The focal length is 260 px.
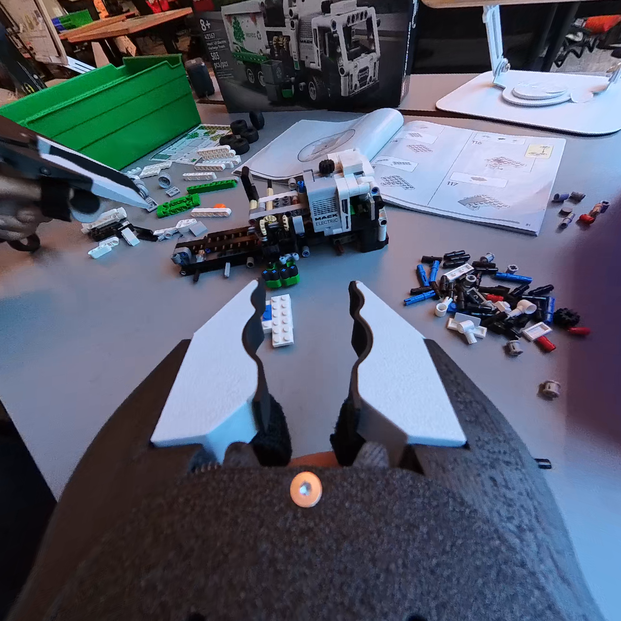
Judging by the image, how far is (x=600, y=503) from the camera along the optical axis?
125 mm

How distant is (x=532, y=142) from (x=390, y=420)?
40.6 cm

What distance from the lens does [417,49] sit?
43.42 inches

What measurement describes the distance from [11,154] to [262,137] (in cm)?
32.4

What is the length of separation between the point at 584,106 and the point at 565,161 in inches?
5.06

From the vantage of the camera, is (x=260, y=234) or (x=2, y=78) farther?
(x=2, y=78)

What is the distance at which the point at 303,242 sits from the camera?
0.832 feet

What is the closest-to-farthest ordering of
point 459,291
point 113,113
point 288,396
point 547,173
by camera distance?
1. point 288,396
2. point 459,291
3. point 547,173
4. point 113,113

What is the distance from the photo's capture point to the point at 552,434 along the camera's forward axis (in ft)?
0.473

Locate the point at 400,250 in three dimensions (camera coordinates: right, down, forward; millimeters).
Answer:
(84, -57, 244)

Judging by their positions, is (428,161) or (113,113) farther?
(113,113)

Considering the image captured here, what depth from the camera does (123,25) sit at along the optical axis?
2.494 meters

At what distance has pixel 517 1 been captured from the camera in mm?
267

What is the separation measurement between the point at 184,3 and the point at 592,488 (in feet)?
18.653

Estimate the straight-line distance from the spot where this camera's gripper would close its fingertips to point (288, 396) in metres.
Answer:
0.081

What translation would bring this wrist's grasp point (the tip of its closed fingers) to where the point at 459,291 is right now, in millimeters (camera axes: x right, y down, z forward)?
(117, 0, 50)

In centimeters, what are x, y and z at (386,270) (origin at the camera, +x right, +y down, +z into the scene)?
(6.8, -3.5, 23.2)

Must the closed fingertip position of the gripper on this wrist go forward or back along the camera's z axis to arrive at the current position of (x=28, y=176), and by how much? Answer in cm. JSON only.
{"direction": "forward", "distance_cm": 11.9}

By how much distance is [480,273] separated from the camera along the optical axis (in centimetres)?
20.8

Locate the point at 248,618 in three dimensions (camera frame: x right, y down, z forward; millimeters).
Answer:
(-9, 43, 36)

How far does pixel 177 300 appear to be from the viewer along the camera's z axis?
0.254 m

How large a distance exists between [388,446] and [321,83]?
56.5 cm

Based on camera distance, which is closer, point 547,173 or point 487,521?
point 487,521

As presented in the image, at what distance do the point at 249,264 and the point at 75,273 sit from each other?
0.220 metres

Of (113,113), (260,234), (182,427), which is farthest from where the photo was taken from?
(113,113)

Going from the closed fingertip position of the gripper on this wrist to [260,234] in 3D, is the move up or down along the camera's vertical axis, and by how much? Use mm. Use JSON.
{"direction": "up", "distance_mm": 50}

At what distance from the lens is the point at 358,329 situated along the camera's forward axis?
103 mm
